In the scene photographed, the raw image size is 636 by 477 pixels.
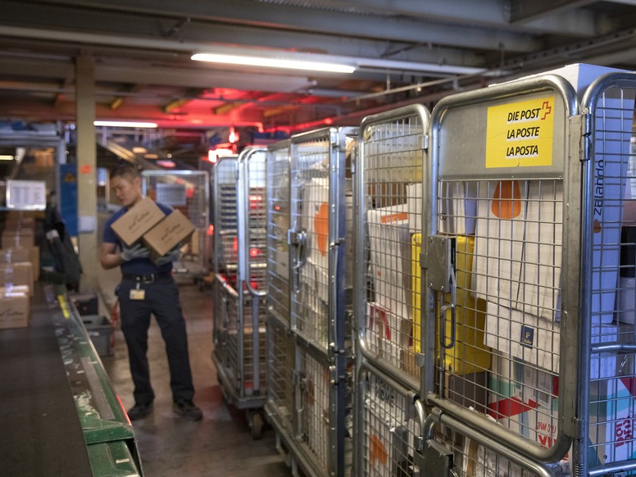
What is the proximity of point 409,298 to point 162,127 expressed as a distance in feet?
45.3

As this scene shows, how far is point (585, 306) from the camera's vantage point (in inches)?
55.8

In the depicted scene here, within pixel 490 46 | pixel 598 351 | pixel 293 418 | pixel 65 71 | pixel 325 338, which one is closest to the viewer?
pixel 598 351

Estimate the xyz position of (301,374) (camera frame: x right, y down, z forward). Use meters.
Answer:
(-0.10, 0.77, 3.53)

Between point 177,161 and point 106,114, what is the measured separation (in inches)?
302

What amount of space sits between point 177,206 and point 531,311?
10.0 m

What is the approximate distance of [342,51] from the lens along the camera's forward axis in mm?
7285

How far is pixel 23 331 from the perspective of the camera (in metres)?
4.28

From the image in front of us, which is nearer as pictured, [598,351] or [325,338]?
[598,351]

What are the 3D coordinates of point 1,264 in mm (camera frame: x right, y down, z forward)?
(-2892, 236, 5705)

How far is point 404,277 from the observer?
2.27 m

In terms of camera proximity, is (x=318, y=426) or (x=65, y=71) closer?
(x=318, y=426)

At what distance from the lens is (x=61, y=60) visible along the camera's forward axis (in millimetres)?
8379

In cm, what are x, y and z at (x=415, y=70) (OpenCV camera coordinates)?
(125, -215, 790)

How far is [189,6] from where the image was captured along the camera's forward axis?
559 centimetres

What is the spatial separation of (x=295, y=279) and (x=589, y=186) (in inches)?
88.8

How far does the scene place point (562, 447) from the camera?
148 cm

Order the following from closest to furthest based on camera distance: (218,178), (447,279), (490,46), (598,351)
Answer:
1. (598,351)
2. (447,279)
3. (218,178)
4. (490,46)

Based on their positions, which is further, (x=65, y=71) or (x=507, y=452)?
(x=65, y=71)

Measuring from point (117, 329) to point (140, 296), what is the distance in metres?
3.55

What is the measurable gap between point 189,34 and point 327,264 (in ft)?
15.0

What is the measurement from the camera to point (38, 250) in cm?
676

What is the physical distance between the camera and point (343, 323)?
2.91m
